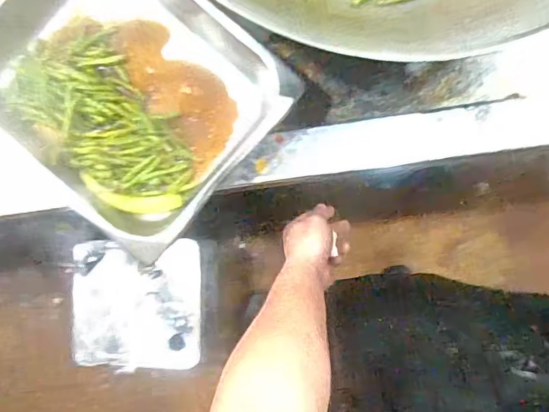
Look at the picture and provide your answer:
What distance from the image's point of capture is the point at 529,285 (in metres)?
1.362

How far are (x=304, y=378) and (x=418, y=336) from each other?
19.8cm

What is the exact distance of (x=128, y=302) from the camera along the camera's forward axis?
3.167ft

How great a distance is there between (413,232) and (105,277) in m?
0.792

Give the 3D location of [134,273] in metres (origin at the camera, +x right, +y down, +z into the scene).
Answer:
(-0.270, 0.130, 0.967)

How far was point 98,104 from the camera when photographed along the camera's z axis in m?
0.585

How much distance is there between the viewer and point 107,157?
57.6 cm

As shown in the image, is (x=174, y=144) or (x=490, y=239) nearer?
(x=174, y=144)

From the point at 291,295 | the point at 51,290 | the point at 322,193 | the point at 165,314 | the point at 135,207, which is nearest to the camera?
the point at 291,295

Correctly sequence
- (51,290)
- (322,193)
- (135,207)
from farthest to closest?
1. (51,290)
2. (322,193)
3. (135,207)

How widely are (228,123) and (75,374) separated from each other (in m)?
1.136

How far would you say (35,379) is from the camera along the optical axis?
143.5cm

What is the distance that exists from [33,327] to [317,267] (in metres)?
1.164

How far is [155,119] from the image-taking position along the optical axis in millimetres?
588

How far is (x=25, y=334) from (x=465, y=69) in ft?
4.432

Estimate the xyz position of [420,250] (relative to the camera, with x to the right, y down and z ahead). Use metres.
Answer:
(0.381, 0.116, 1.355)

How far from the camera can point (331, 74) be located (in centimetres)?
64.2

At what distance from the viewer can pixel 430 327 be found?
575 millimetres

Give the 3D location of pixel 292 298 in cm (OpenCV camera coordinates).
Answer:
(1.7, 9.2, 51.0)

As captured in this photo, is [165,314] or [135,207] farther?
[165,314]

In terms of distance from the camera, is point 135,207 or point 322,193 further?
point 322,193

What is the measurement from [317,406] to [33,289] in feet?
4.140

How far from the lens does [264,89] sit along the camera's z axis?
0.576 metres
